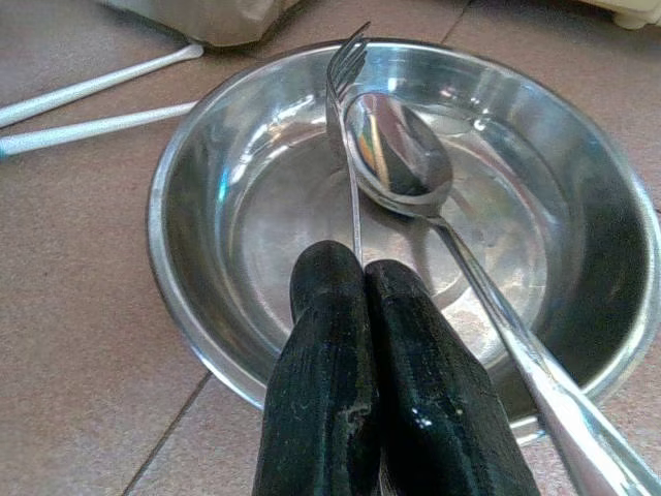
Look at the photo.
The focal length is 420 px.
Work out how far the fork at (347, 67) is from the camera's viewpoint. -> about 16.9 centimeters
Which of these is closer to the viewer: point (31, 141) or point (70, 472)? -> point (70, 472)
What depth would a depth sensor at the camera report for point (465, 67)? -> about 17.8 centimeters
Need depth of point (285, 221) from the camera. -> about 16.8 centimeters
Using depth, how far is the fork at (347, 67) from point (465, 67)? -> about 5.2 centimeters
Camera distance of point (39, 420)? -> about 12.8 centimeters
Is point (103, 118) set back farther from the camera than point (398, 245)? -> yes
